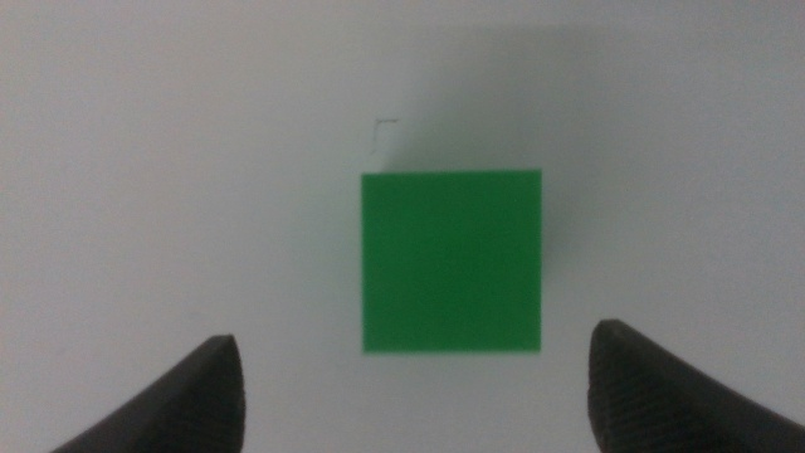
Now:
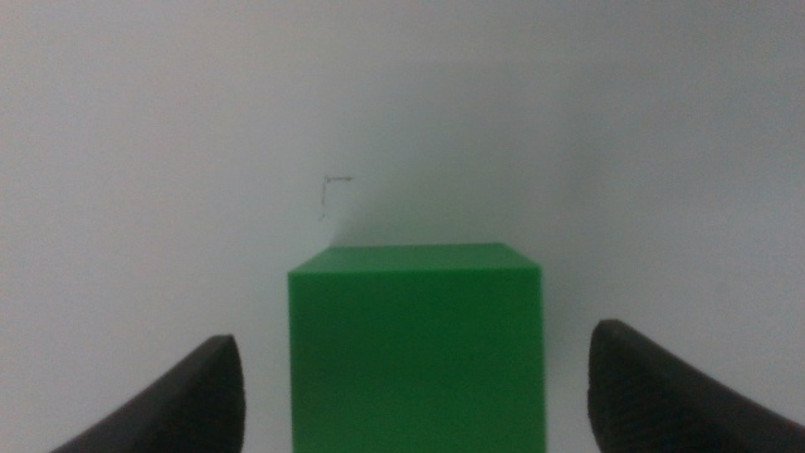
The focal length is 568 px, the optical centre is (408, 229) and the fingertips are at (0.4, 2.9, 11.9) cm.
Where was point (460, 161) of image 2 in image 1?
[483, 108]
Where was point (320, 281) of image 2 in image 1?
[385, 181]
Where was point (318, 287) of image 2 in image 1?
[384, 185]
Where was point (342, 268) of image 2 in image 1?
[400, 173]
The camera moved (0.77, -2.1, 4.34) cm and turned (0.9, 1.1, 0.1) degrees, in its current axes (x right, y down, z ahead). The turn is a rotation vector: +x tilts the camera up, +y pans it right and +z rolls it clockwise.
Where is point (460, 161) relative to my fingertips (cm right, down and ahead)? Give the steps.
In image 1: (483, 108)
Lens distortion: small
Without the rotation = (483, 108) rotated by (-0.9, -1.1, -0.1) degrees = (472, 117)
Shift in y = 117 - 161 = -44 px
Pixels from centre = 117 - 229 = -112 px
Depth = (focal length · move down - pixels from centre · move ahead) / shift = (568 · (-2.1) - (-112) · 4.34) / (-44) = (-1192.8 - (-486.08)) / (-44) = -706.72 / (-44) = 16.1 cm
Right of the camera = (x - centre x) · depth / focal length = (460 - 408) · 16.1 / 568 = 1.5 cm
Down from the camera = (y - centre y) · depth / focal length = (161 - 229) · 16.1 / 568 = -1.9 cm
From the fingertips = (right, down, depth) - fingertips = (1.5, -1.9, 16.1) - (0.4, 2.9, 11.9) = (1.1, -4.8, 4.2) cm
Between the fingers? no
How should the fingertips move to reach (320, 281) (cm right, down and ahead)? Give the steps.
In image 1: (385, 181)
Lens distortion: small
Without the rotation = (385, 181) rotated by (-0.9, -1.1, -0.1) degrees = (374, 190)
Shift in y = 190 - 281 = -91 px
Pixels from centre = 190 - 229 = -39 px
Depth = (focal length · move down - pixels from centre · move ahead) / shift = (568 · (-2.1) - (-39) · 4.34) / (-91) = (-1192.8 - (-169.26)) / (-91) = -1023.54 / (-91) = 11.2 cm
Right of the camera = (x - centre x) · depth / focal length = (320 - 408) · 11.2 / 568 = -1.7 cm
Down from the camera = (y - centre y) · depth / focal length = (281 - 229) · 11.2 / 568 = 1.0 cm
From the fingertips = (right, down, depth) - fingertips = (-1.7, 1.0, 11.2) - (0.4, 2.9, 11.9) = (-2.1, -1.9, -0.7) cm
Between the fingers? no
